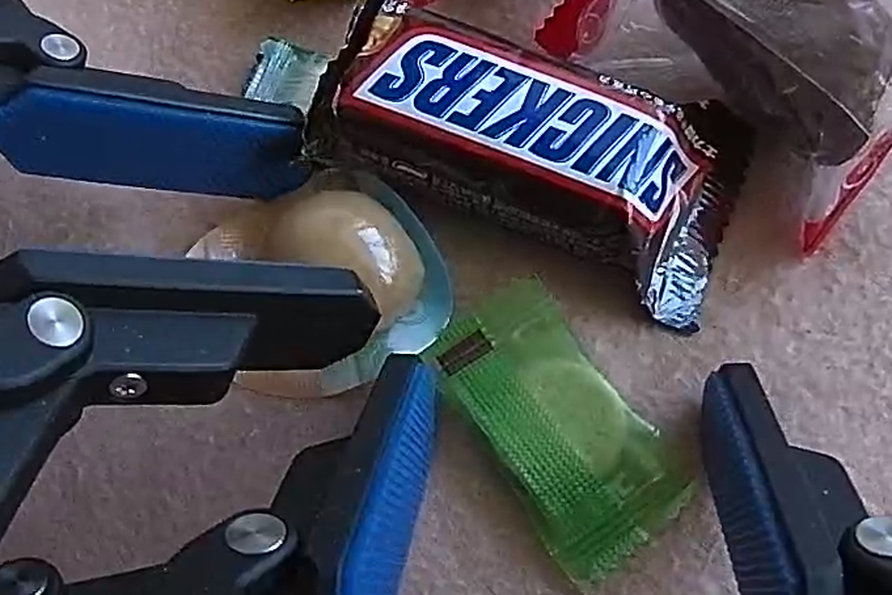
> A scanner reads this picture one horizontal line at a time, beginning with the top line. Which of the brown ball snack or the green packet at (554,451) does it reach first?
The brown ball snack
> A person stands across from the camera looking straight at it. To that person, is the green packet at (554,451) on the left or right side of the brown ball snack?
Left
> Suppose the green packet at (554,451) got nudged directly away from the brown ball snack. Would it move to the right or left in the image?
Right
